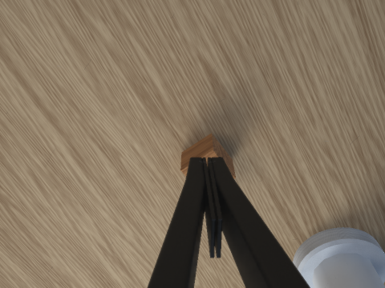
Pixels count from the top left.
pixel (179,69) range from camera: 319 mm
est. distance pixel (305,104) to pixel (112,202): 204 mm
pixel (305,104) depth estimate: 333 mm
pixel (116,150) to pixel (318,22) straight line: 202 mm
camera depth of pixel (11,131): 344 mm
